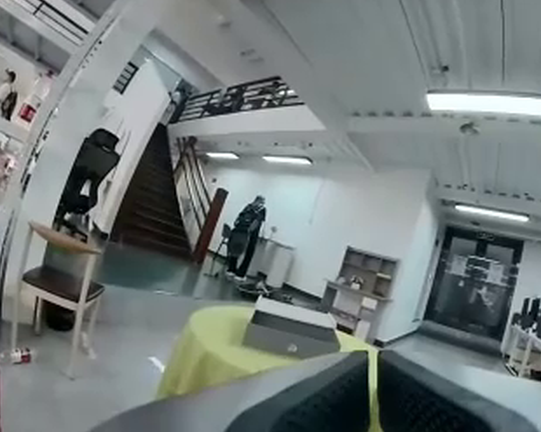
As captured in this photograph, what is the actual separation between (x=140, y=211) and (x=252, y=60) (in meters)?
6.656

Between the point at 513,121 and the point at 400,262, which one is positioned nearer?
the point at 513,121

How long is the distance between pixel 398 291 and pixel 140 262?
3.365 metres

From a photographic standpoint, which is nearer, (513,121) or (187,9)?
(513,121)

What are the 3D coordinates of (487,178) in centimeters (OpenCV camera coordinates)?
(320.3, -62.7, 304.9)

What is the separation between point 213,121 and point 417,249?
4929 millimetres

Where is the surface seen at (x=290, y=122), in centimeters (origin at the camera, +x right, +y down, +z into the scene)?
(25.8, -144.6, 406.6)

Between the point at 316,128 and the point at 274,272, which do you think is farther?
the point at 274,272

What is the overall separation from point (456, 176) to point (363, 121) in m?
1.884

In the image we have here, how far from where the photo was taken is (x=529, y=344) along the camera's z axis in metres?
1.993

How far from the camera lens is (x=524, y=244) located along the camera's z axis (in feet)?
12.016

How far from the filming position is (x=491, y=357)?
3277 mm

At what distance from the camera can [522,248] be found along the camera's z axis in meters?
3.675

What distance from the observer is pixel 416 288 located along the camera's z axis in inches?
159.35

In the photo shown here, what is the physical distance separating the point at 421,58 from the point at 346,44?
0.721 m

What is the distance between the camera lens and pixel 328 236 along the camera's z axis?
14.575 ft

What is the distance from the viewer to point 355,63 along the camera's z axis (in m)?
2.370

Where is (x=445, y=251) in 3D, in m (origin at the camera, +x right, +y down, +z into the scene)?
(3.730, 0.794, 4.808)

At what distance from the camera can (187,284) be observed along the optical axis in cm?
287.0

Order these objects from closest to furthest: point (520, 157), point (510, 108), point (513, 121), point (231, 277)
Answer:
point (510, 108), point (513, 121), point (520, 157), point (231, 277)

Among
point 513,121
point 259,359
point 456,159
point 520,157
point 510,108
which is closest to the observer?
point 259,359

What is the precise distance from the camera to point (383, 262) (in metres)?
3.598

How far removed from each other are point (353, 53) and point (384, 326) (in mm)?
3487
